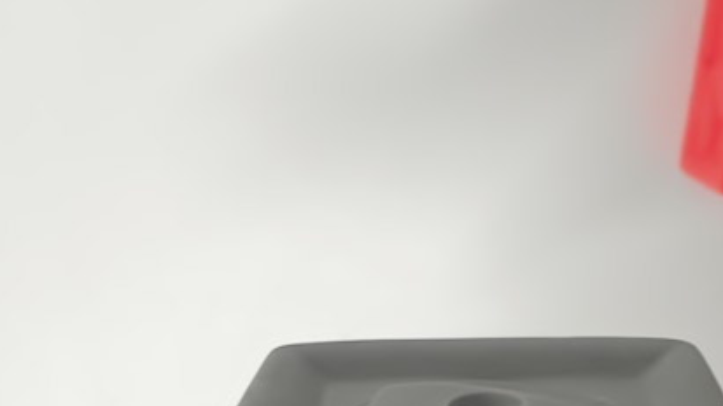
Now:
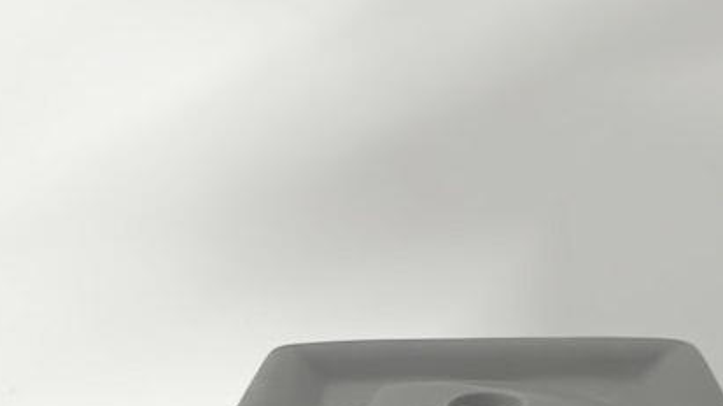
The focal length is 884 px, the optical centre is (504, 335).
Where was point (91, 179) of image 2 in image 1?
out of view
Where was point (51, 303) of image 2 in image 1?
out of view
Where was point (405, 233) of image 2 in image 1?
out of view
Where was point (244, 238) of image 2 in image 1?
out of view
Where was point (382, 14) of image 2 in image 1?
out of view
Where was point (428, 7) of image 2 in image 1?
out of view
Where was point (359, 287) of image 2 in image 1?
out of view
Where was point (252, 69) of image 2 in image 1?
out of view
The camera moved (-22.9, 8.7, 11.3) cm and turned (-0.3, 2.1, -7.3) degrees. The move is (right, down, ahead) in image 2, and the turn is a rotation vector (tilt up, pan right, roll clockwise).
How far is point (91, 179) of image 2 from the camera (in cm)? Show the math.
Same point in image 1: out of view, so can't triangulate
Depth by eye ~ 17.6 cm
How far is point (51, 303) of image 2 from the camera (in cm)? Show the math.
Same point in image 1: out of view, so can't triangulate
Depth by eye ~ 18.3 cm
